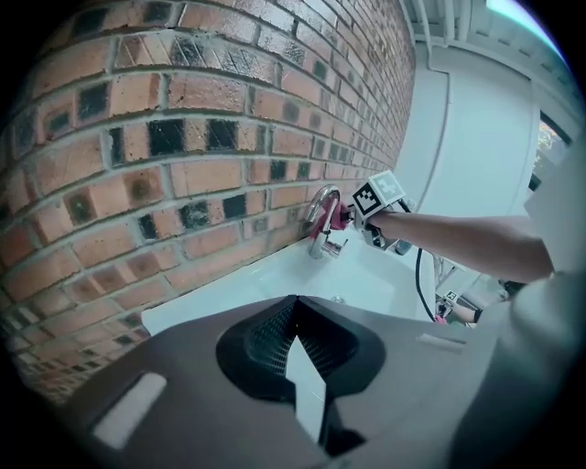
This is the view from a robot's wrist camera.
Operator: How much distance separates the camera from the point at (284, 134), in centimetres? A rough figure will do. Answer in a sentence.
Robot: The depth of the point at (284, 134) is 23 centimetres.
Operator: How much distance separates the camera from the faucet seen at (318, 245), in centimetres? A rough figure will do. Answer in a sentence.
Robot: The depth of the faucet seen at (318, 245) is 42 centimetres.
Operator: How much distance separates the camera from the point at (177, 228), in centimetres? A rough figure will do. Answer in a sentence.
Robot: The depth of the point at (177, 228) is 18 centimetres.
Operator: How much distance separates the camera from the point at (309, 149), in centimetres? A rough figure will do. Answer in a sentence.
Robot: The depth of the point at (309, 149) is 29 centimetres.
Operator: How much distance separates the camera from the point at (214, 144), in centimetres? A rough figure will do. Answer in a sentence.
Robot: The depth of the point at (214, 144) is 16 centimetres.
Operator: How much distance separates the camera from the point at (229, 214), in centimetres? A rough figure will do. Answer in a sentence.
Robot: The depth of the point at (229, 214) is 24 centimetres.
